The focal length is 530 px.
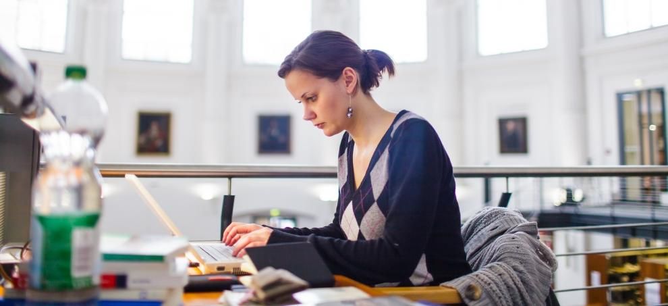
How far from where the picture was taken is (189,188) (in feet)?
37.5

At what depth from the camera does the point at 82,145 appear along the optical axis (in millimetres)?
829

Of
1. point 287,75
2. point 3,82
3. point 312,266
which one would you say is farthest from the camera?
point 287,75

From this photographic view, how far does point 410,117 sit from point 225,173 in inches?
38.8

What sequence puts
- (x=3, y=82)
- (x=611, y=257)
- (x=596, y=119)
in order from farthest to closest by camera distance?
(x=596, y=119), (x=611, y=257), (x=3, y=82)

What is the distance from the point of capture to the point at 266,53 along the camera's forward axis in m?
12.6

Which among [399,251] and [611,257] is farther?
[611,257]

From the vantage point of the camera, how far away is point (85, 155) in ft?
2.71

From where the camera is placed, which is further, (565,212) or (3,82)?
(565,212)

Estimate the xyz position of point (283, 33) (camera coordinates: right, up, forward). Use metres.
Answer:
(-1.19, 2.83, 12.62)

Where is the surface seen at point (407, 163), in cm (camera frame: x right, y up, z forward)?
(17, -2, 126)

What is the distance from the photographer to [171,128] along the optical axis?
12.1 meters

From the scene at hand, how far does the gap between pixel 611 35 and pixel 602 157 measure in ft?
8.03

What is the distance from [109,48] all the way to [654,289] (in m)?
11.0

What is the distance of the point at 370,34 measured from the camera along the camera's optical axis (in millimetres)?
12562

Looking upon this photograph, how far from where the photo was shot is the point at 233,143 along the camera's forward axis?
12227mm

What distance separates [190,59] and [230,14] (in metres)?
1.37

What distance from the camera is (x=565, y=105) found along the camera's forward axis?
1082 cm

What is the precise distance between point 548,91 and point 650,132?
83.7 inches

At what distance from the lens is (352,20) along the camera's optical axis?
486 inches

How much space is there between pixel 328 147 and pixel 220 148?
2.40 metres

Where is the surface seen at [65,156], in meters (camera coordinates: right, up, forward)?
(-0.41, -0.01, 0.81)
